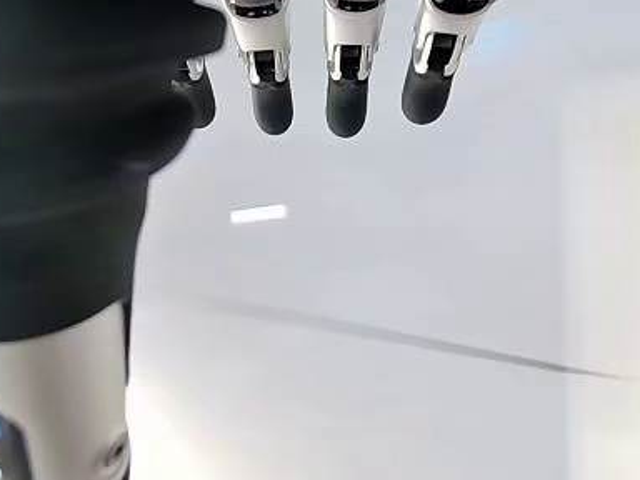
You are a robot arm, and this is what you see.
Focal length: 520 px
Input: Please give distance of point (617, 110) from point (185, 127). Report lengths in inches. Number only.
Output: 24.3
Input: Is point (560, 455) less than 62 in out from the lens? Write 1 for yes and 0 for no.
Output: 1
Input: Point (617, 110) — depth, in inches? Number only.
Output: 23.1
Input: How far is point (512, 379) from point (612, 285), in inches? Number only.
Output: 8.4
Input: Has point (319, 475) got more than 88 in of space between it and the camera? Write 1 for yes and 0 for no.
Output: 0
